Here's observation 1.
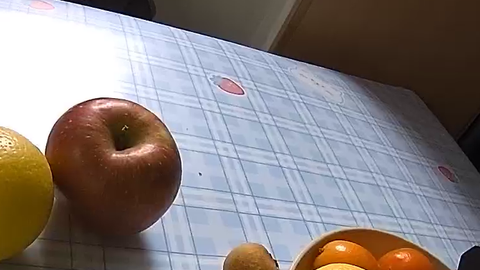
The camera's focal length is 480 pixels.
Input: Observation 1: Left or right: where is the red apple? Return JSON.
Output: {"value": "left"}
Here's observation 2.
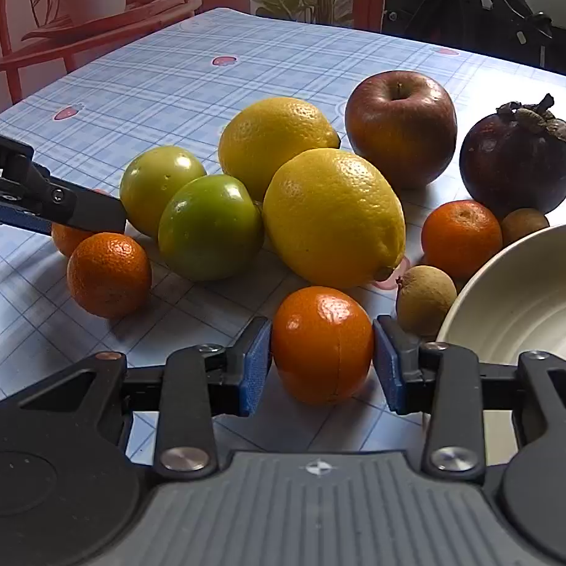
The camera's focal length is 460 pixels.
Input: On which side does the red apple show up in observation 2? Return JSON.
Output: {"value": "right"}
